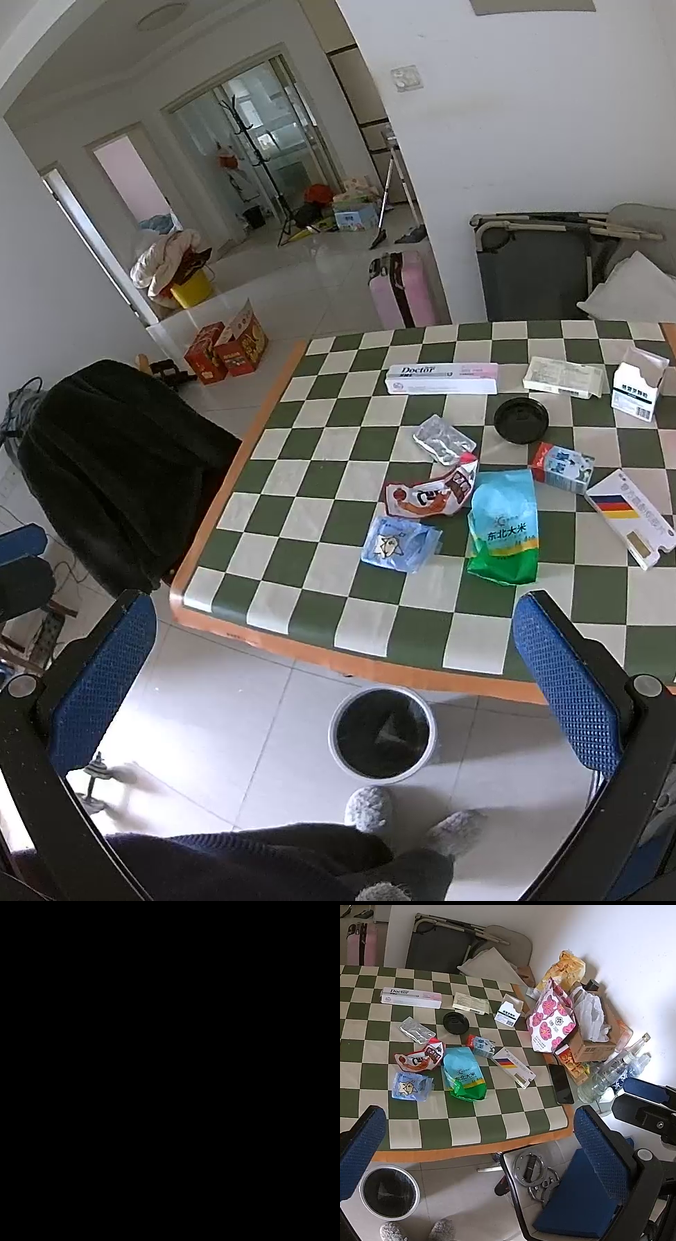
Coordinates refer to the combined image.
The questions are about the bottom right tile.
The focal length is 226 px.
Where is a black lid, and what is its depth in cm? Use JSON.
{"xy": [456, 1023], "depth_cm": 75.9}
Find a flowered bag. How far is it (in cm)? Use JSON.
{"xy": [550, 1017], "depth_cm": 74.6}
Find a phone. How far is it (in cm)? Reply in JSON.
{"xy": [561, 1084], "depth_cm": 74.6}
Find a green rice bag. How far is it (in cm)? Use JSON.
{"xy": [463, 1074], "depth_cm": 60.9}
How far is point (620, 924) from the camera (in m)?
0.771
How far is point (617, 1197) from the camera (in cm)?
6.1
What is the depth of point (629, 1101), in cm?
12.9
